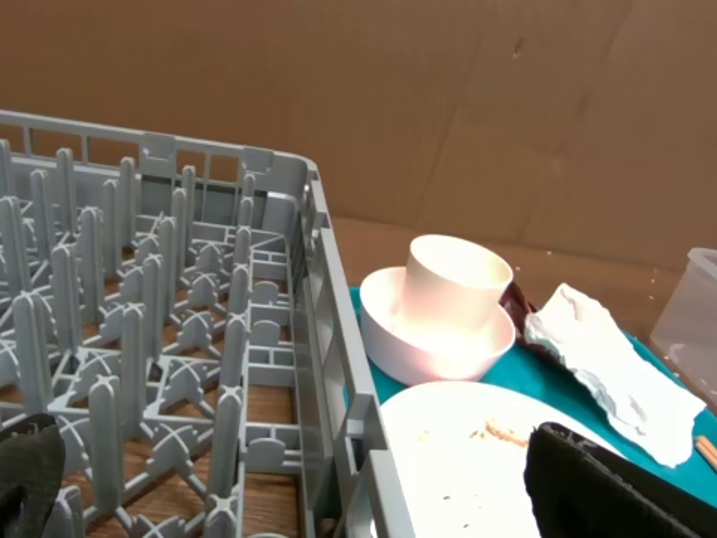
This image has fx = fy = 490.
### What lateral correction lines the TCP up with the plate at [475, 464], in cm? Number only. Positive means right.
11.1

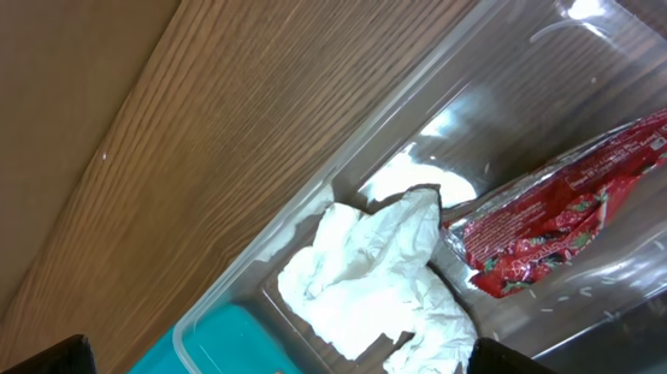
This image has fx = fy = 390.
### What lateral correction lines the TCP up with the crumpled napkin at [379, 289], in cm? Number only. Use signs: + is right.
6.5

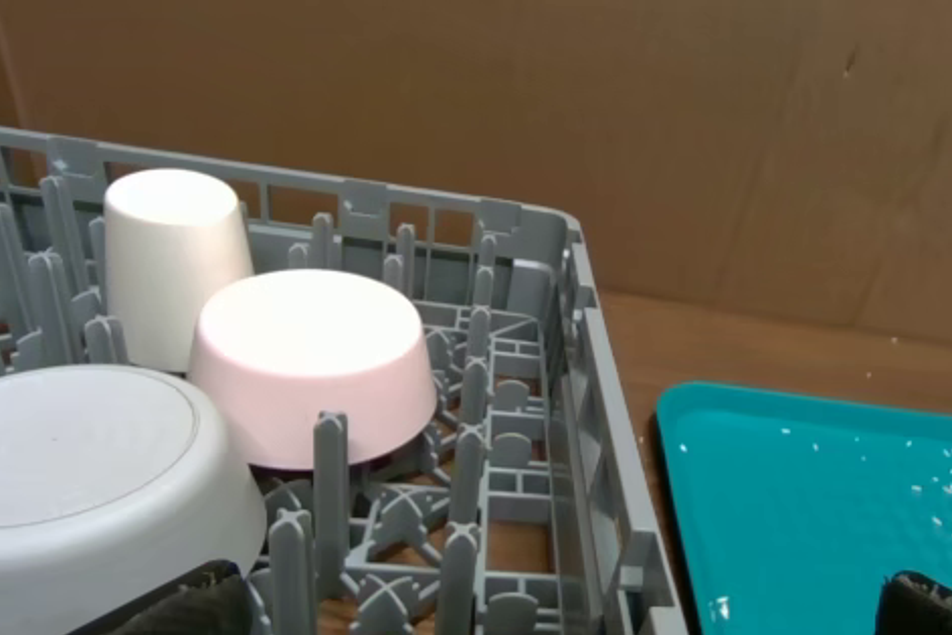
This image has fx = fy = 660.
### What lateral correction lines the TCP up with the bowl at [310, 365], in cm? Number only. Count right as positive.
-10.5

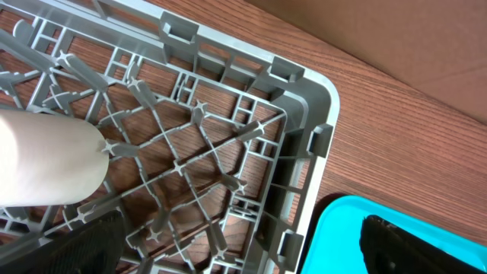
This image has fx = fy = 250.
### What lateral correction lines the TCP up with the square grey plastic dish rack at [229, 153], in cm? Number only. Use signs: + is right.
-1.7

